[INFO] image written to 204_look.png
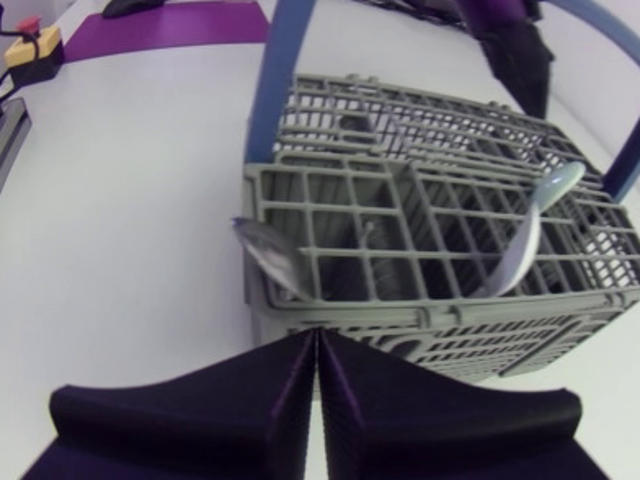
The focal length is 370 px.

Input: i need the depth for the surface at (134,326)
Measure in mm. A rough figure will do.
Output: It's roughly 209 mm from the lens.
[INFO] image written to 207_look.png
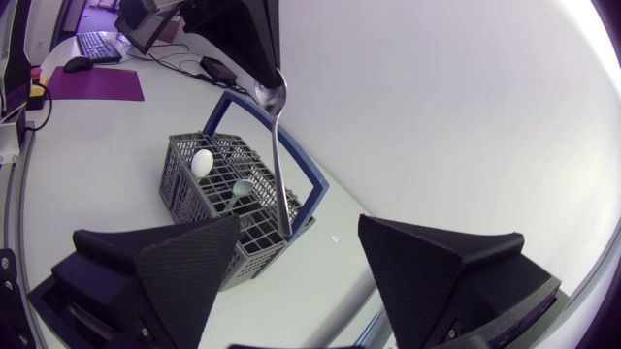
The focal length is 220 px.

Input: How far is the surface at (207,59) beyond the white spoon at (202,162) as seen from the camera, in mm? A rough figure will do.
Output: Depth difference is 751 mm.
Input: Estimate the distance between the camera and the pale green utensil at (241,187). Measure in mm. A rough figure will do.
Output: Roughly 274 mm from the viewpoint.
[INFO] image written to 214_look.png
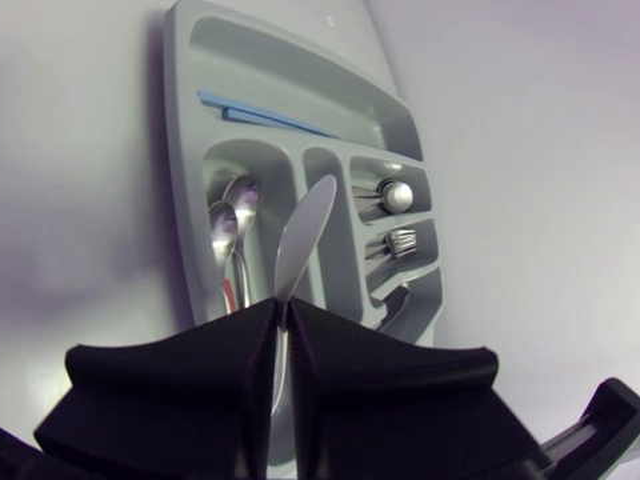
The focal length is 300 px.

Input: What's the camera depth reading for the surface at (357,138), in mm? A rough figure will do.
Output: Its depth is about 350 mm.
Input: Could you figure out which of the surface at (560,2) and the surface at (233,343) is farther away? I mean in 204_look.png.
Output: The surface at (233,343) is the more distant one.
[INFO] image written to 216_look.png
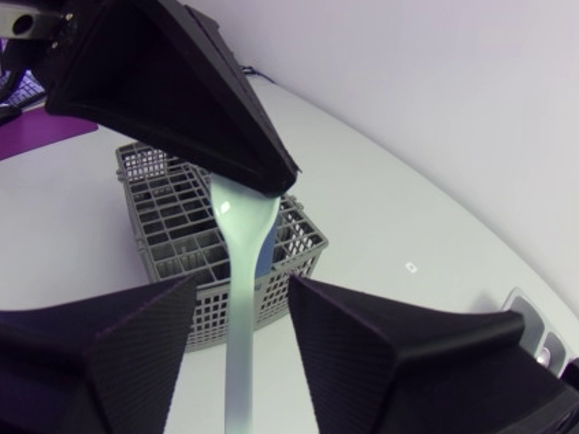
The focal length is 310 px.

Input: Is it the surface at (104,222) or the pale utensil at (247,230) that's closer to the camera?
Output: The pale utensil at (247,230) is the nearer one.
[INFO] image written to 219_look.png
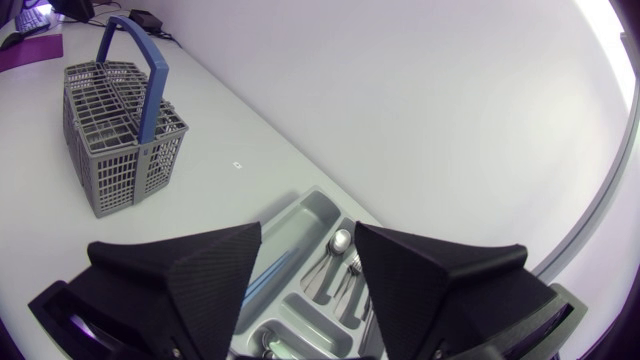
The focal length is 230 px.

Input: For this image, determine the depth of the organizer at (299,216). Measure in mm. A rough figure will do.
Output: The organizer at (299,216) sits about 469 mm away.
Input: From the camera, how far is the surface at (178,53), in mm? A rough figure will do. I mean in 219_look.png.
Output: That's 714 mm.
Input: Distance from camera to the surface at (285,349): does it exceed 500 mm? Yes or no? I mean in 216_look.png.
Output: no
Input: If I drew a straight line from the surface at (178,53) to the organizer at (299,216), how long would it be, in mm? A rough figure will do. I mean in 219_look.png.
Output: They're about 795 mm apart.
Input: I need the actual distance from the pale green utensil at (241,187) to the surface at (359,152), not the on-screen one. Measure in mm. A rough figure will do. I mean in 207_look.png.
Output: Roughly 562 mm.
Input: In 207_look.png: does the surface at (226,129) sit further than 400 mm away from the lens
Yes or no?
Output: yes
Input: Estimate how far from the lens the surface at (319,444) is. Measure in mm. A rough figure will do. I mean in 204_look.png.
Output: Estimated at 185 mm.
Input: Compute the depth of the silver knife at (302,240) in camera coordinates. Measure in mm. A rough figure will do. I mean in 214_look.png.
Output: Approximately 96 mm.
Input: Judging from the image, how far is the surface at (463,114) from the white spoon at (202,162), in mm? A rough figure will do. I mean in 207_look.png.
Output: Around 707 mm.
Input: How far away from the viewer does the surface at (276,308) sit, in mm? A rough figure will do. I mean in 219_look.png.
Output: 239 mm or so.
